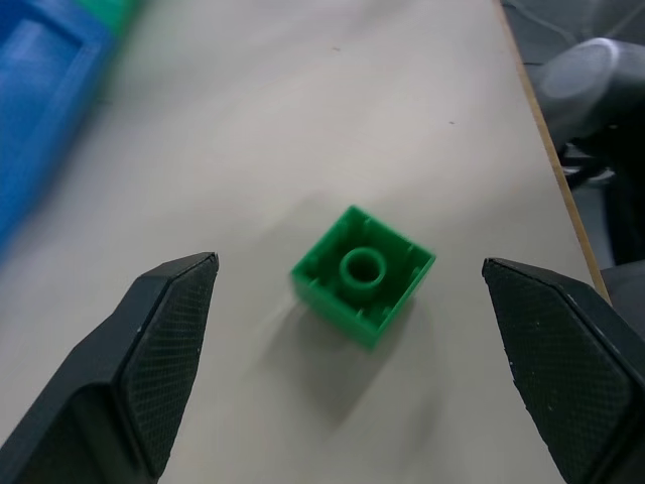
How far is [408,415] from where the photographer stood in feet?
0.386

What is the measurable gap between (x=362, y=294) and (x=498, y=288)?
0.041 m

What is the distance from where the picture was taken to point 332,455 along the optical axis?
0.114 m

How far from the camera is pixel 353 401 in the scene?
0.400ft

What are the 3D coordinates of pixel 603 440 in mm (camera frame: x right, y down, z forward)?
(44, 31, 62)

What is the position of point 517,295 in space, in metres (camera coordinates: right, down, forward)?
(0.044, 0.012, 0.088)

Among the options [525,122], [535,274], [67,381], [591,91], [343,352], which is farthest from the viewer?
[591,91]

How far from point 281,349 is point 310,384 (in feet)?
0.049

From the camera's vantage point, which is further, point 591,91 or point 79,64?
point 591,91

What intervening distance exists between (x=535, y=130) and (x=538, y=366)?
13.7 centimetres

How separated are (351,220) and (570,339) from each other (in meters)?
0.075

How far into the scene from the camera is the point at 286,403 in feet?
0.401

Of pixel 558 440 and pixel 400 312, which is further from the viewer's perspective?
pixel 400 312

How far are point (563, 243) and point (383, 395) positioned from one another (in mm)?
90

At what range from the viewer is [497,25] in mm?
218

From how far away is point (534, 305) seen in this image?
0.081 m

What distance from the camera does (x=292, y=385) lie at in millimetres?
125

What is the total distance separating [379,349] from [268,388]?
0.038 meters

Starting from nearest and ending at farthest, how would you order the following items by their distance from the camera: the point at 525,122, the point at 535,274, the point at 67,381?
the point at 67,381
the point at 535,274
the point at 525,122

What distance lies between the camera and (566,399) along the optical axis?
70 mm

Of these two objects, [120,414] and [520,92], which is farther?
[520,92]

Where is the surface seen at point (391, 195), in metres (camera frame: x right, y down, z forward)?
(0.029, -0.020, 0.162)

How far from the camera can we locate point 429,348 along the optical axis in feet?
0.417
